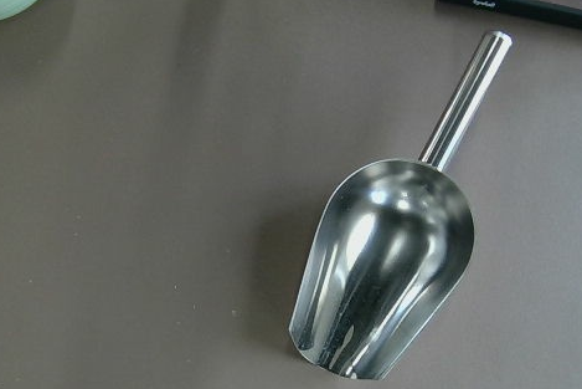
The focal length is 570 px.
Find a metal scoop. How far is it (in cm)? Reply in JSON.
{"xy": [390, 252], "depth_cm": 37.7}
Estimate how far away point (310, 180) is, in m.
0.40
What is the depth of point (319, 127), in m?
0.41
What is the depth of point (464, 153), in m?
0.41
